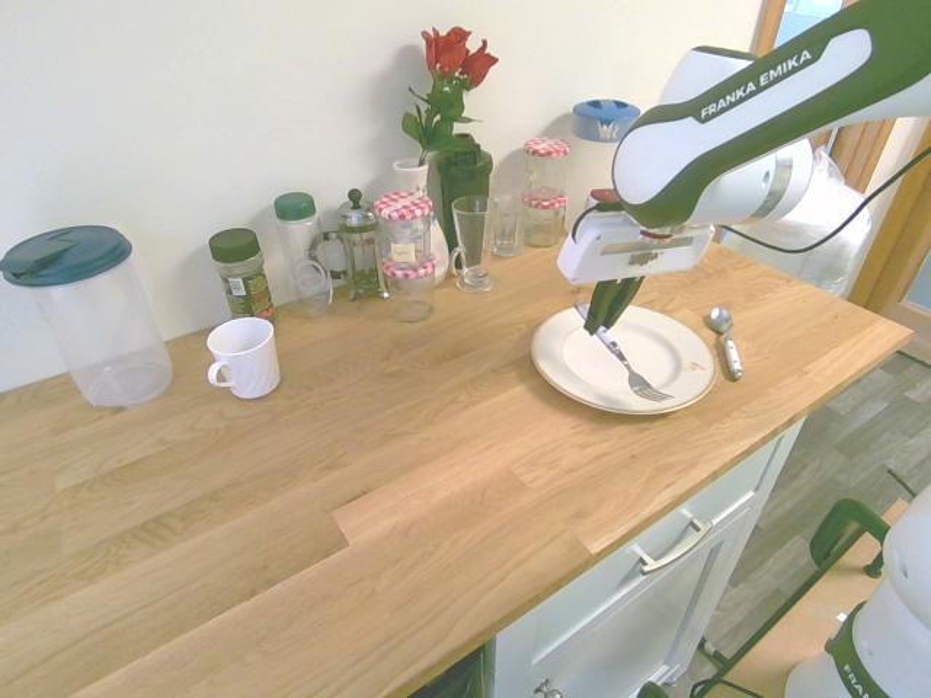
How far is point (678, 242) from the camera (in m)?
0.68
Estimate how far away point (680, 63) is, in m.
0.54
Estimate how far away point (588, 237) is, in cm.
61.2
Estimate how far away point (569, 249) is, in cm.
63.3
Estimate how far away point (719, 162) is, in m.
0.42
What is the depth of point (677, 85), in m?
0.54
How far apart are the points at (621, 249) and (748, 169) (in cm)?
19.1
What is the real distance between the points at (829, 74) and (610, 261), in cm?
31.3
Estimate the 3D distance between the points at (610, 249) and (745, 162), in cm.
23.2
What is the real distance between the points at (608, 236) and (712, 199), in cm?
16.0
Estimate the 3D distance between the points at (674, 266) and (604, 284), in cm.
8.8
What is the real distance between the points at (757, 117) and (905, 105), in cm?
8.2
